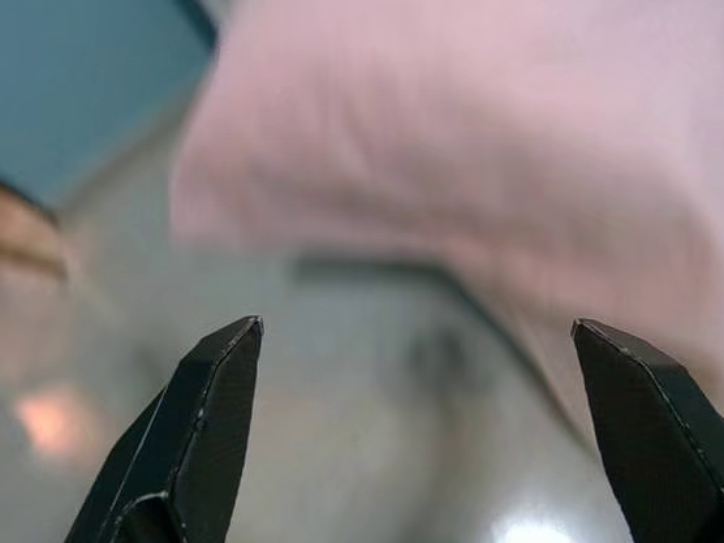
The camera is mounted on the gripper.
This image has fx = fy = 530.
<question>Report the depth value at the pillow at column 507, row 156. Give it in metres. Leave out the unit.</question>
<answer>0.226</answer>
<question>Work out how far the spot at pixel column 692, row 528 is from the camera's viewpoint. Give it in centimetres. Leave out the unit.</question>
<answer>7.1</answer>
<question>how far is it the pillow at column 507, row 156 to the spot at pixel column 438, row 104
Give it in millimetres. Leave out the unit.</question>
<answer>38</answer>
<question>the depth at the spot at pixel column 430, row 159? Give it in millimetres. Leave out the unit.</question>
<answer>253</answer>
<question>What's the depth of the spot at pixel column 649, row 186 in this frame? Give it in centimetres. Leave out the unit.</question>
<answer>19.4</answer>
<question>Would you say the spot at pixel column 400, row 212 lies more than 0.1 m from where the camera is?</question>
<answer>yes</answer>
